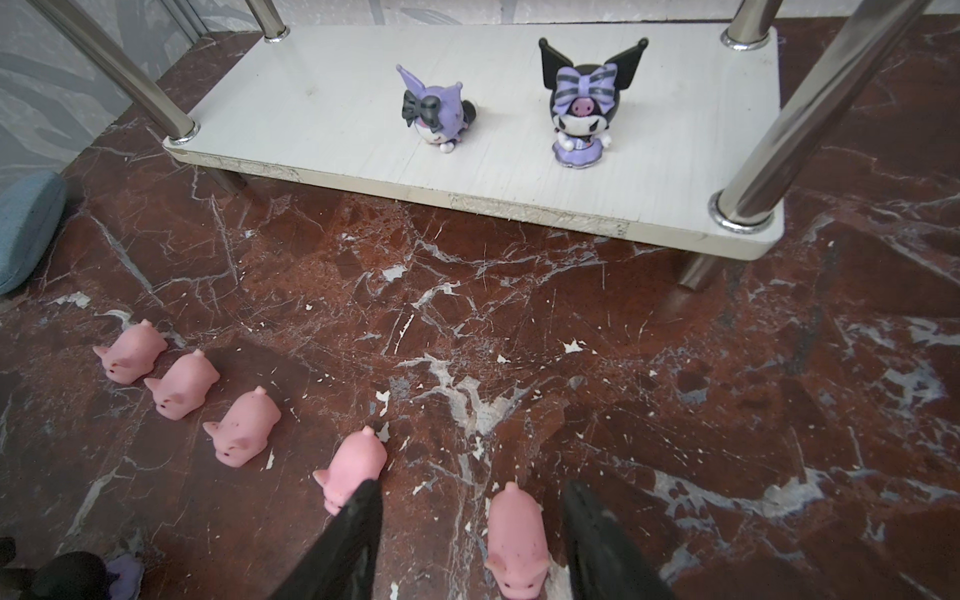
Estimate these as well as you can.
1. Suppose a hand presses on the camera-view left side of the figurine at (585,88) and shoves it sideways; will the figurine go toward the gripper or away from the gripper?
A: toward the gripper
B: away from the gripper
B
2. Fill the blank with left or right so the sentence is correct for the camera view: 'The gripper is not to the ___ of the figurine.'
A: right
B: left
A
